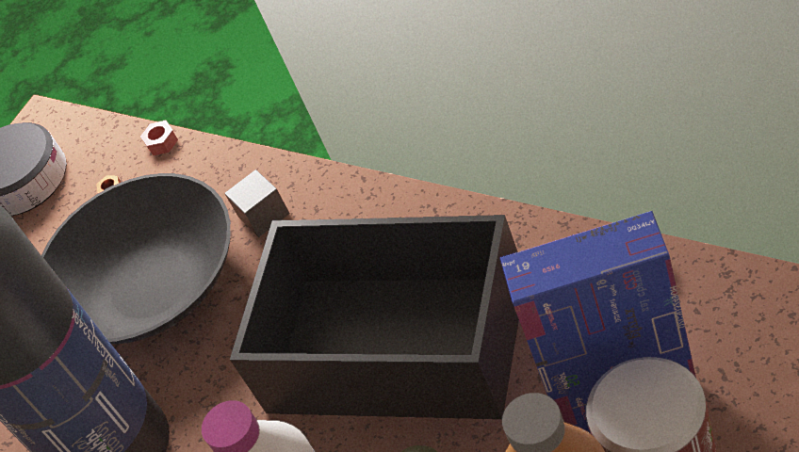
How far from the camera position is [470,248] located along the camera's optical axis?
3.194ft

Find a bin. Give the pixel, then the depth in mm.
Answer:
[381, 312], 1009 mm

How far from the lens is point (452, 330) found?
0.98m

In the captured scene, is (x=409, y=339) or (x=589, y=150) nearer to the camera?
(x=409, y=339)

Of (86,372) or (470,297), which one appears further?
(470,297)

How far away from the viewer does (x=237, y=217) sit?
1.11 metres

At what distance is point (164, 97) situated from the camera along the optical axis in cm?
261.4

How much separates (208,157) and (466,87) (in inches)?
16.67

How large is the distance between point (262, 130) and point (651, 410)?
1785 millimetres

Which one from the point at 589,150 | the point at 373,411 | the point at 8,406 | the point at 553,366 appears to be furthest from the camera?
the point at 589,150

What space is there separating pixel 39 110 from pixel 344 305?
419 mm

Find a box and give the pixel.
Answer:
[596,307]

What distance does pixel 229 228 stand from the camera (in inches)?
41.37

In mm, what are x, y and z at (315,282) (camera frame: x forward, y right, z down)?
(1044, -64, 43)

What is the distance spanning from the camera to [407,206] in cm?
107.1

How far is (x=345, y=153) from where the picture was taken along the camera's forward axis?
174.5 centimetres

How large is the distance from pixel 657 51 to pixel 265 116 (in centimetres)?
128.3

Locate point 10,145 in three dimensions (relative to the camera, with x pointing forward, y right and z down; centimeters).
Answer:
(119.7, -33.8, -7.0)

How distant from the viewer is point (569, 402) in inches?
33.32
